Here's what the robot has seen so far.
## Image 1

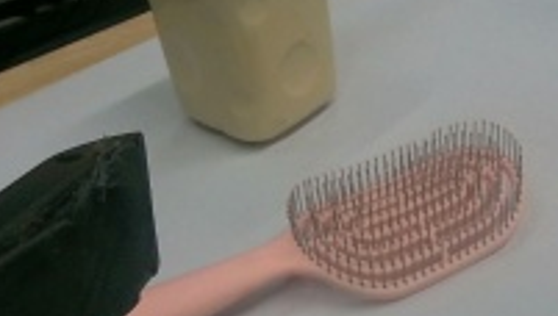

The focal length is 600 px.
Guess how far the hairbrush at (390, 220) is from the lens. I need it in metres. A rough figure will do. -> Roughly 0.29m.
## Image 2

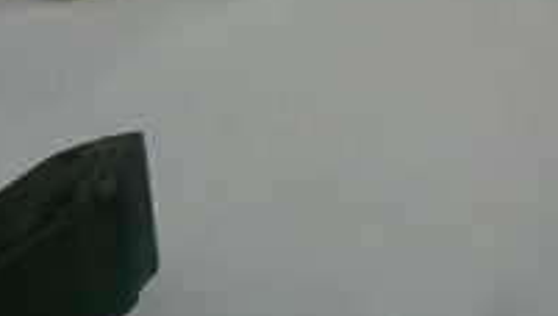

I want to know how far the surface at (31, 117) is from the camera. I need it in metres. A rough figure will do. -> Its depth is about 0.22m.
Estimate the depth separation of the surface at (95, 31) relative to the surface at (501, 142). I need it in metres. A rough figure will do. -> 0.04m, approximately.
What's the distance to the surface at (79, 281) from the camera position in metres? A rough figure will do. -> It's about 0.08m away.
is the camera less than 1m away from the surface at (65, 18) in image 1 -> no
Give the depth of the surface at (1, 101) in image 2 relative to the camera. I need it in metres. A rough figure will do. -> It's 0.23m away.
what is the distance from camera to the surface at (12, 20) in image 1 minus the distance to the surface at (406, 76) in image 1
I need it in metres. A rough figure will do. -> Approximately 1.80m.
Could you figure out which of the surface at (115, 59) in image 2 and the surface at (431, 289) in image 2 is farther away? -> My answer is the surface at (115, 59) in image 2.
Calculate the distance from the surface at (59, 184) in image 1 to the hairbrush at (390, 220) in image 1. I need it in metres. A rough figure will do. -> approx 0.23m
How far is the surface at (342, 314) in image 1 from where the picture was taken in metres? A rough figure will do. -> That's 0.27m.
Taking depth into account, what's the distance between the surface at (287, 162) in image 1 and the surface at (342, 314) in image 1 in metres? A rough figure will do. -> That's roughly 0.12m.
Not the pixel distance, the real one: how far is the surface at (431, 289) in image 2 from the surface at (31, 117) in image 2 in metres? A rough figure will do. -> Roughly 0.15m.
